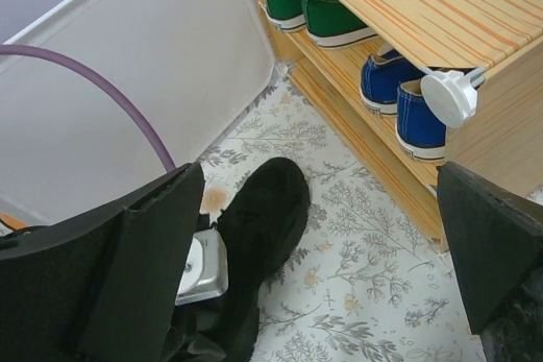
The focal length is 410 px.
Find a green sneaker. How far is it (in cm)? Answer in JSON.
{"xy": [334, 27], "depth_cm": 49.9}
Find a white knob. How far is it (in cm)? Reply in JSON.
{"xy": [449, 95], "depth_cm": 22.5}
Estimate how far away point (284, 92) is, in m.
0.70
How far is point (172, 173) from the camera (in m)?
0.13
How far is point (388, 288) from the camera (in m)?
0.48
